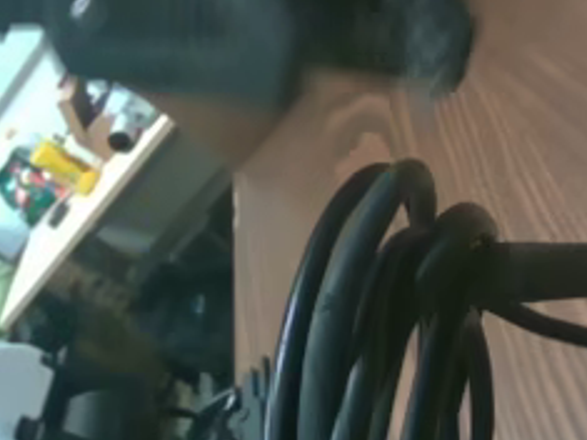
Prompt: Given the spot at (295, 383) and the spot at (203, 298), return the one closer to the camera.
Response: The spot at (295, 383) sits closer.

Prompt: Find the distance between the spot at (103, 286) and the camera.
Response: Depth: 248.2 centimeters.

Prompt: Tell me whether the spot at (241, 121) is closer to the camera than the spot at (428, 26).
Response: No.

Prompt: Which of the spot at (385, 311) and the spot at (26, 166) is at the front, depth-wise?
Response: The spot at (385, 311) is nearer the lens.

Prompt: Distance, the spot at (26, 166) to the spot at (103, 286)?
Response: About 43.2 centimeters.

